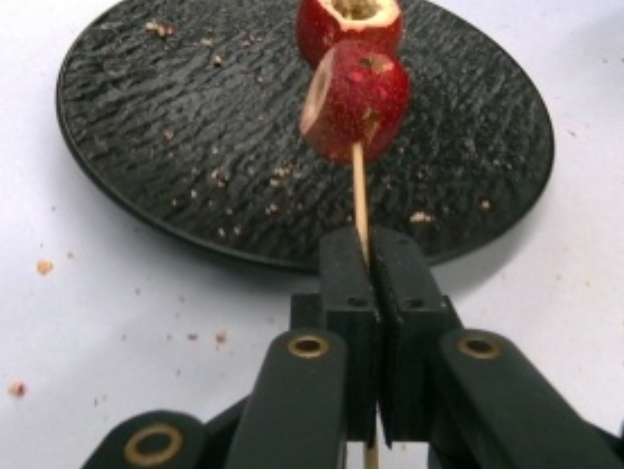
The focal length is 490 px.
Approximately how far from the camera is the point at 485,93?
232mm

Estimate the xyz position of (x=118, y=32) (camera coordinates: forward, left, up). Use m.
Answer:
(0.221, 0.087, 0.091)

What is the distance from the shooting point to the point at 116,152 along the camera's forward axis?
0.17 meters

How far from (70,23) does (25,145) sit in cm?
9.7

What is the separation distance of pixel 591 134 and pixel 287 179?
17.0cm

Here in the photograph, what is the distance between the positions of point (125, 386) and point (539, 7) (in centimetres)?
35.6

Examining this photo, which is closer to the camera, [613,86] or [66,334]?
[66,334]

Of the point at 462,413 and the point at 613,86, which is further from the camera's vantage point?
the point at 613,86

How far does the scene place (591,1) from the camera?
359mm

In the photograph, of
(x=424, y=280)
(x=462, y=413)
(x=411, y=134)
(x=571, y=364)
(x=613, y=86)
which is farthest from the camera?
(x=613, y=86)

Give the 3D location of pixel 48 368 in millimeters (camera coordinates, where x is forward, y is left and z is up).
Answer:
(143, 77, -39)

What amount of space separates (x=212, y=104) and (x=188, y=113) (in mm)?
13

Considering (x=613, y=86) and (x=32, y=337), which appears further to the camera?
(x=613, y=86)

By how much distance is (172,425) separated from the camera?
0.197ft

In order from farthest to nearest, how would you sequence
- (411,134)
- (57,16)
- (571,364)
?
(57,16) → (411,134) → (571,364)

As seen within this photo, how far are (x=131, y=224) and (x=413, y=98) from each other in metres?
0.14

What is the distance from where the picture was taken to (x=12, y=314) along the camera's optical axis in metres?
0.15

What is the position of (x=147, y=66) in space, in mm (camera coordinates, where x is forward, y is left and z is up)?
(217, 73, 74)

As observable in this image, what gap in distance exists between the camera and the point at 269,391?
0.06 meters

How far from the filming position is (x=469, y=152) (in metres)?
0.21

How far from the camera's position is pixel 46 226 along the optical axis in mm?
174

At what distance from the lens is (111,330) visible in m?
0.15

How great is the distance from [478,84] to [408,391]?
7.79 inches
